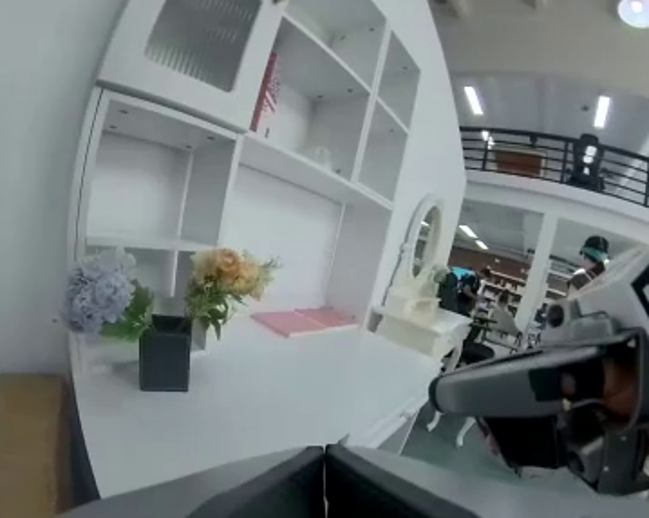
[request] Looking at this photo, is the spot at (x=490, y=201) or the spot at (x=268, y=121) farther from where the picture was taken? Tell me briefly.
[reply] The spot at (x=490, y=201) is further away.
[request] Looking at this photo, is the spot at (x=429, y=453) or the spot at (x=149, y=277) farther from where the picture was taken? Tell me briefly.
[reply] The spot at (x=429, y=453) is further away.
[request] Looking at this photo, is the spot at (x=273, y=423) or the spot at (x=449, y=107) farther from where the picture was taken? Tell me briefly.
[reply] The spot at (x=449, y=107) is further away.
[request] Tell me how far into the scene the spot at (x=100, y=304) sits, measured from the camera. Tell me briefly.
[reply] It's roughly 251 millimetres from the lens.
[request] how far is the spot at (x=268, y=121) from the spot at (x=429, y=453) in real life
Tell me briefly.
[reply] Roughly 1828 millimetres in a straight line.
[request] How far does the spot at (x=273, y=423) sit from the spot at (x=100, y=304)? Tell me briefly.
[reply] Estimated: 329 millimetres.
